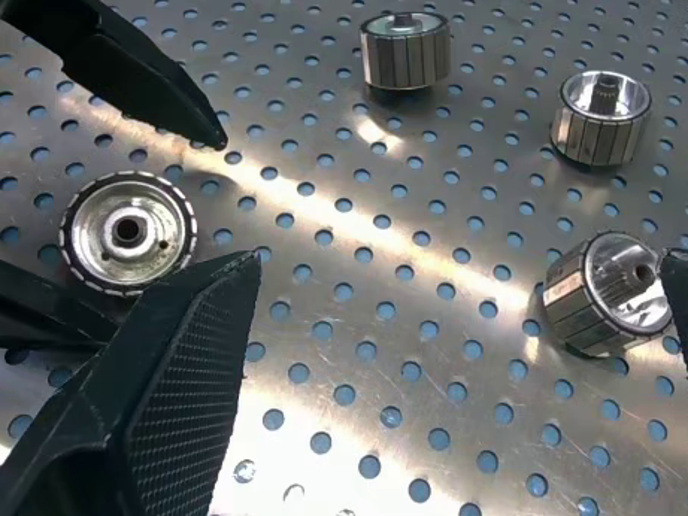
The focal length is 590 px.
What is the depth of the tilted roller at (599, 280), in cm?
19.7
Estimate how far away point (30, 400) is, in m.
0.170
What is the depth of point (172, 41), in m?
0.268
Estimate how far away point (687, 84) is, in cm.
29.1
